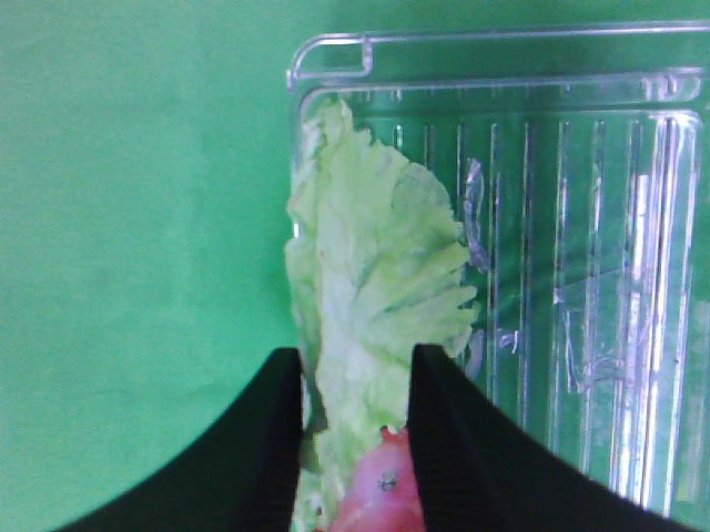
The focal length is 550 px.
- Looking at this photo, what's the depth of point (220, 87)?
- 187 mm
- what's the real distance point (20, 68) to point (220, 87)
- 70 mm
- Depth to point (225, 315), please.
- 200 mm
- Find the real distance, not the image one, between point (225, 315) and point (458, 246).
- 87 mm
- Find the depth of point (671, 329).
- 189 mm
